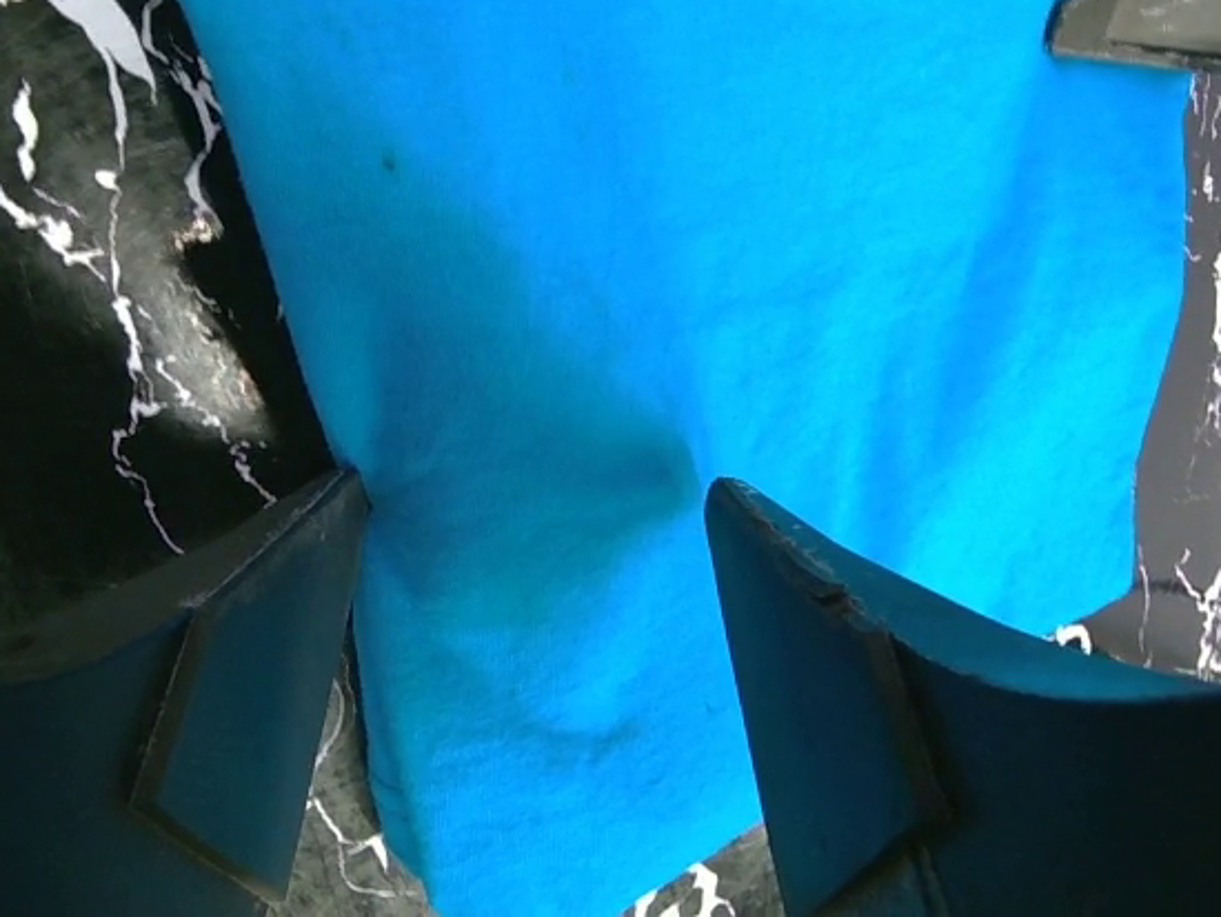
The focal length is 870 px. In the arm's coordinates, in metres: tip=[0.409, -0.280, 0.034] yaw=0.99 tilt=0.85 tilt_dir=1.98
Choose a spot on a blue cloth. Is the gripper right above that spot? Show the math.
Blue cloth: pixel (718, 185)
Spot straight below the gripper: (516, 496)
Gap right in the picture ≈ 0.039 m
Gap up in the picture ≈ 0.055 m
Picture right, in the arm's axes = (cos(yaw), sin(yaw)) = (cos(0.99), sin(0.99)) = (0.549, 0.836)
Picture up, in the arm's axes = (-sin(yaw), cos(yaw)) = (-0.836, 0.549)
Move = gap right × picture right + gap up × picture up = 0.039 × (0.549, 0.836) + 0.055 × (-0.836, 0.549) = (-0.025, 0.063) m
Goal = tip + move = (0.409, -0.280) + (-0.025, 0.063) = (0.384, -0.217) m
Distance to move = √((-0.025)² + 0.063²) = 0.068 m
Lined up (within 0.02 m)? 0.068 ≥ 0.02, so no
